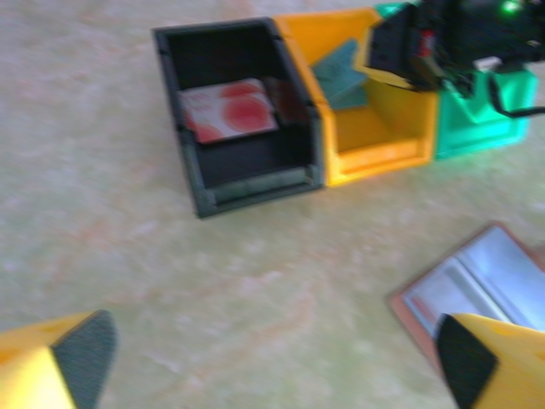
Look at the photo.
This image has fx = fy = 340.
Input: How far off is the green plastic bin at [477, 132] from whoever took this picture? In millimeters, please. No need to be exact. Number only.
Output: 347
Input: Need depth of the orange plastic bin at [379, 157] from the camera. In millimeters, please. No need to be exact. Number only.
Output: 321
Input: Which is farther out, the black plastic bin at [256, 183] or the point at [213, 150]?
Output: point at [213, 150]
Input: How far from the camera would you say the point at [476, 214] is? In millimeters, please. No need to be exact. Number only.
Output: 351
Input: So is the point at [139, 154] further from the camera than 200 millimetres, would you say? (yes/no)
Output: Yes
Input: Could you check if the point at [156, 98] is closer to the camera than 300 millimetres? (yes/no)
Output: No
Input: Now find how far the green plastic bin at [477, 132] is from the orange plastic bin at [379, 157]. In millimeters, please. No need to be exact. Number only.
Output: 119
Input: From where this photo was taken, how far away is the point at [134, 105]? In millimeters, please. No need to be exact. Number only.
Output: 369
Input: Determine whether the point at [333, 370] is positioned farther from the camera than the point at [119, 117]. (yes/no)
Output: No
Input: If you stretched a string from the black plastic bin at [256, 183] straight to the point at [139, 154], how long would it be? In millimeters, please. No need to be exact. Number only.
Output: 136
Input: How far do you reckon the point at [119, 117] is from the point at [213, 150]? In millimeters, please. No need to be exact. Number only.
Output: 113
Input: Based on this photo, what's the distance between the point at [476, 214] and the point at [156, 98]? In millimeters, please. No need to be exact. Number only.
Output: 372
